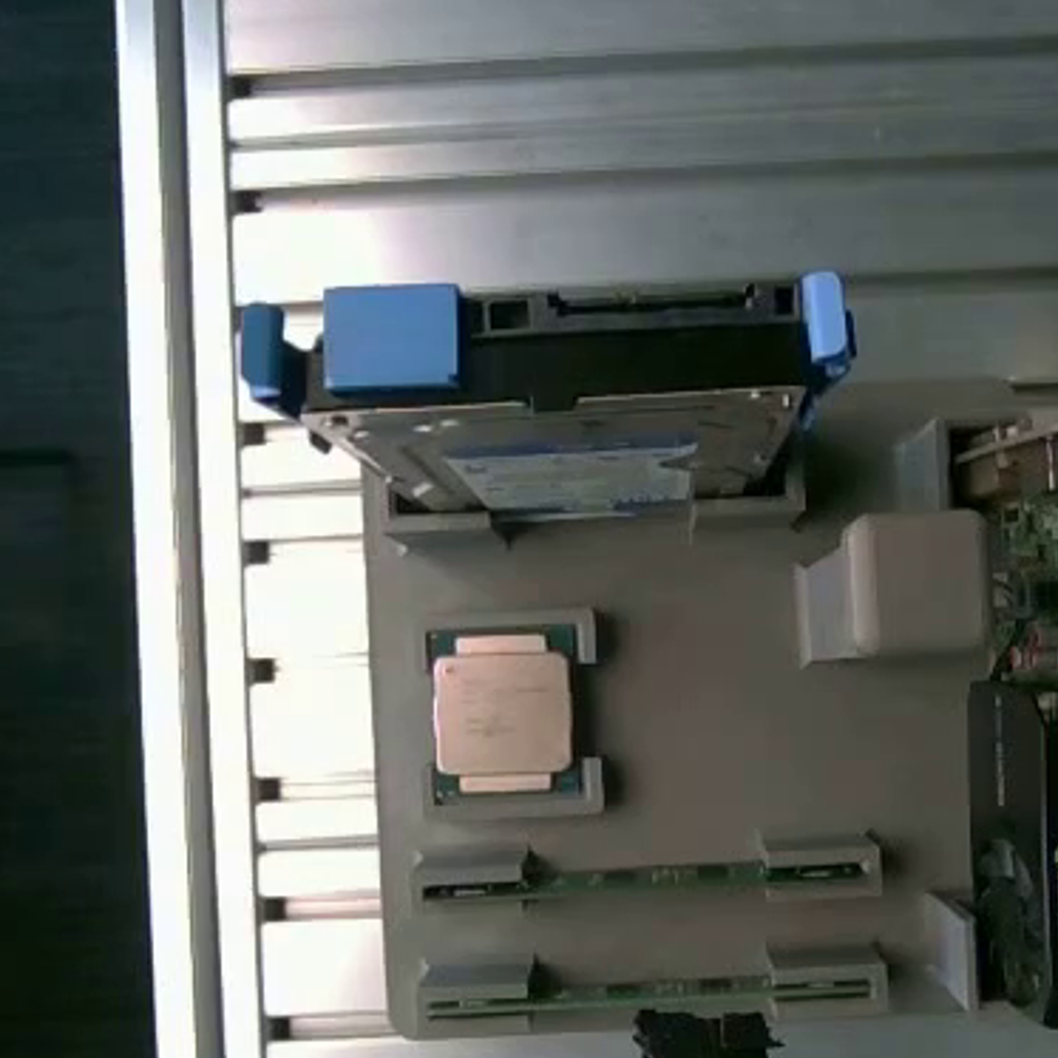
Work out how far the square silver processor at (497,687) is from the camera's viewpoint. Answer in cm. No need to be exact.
Measured from the camera, the square silver processor at (497,687) is 35 cm away.
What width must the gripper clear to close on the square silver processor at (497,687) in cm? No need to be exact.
A gripper closing on the square silver processor at (497,687) needs an opening of about 4 cm.
